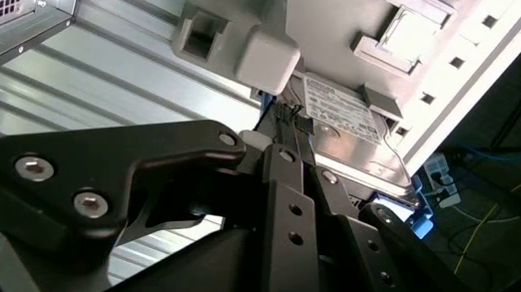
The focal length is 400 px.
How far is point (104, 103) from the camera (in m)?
0.39
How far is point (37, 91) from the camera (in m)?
0.38
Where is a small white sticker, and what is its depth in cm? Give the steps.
Pixel: (333, 107)
Edge pixels: (305, 95), (377, 126)
Size in the image = √((377 - 305)² + (126 - 95)²) = 78 px
Physical size ≈ 6.1 cm
Depth = focal length × physical size / size in the image = 400 × 6.1 / 78 = 31.3 cm
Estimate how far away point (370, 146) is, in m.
0.27
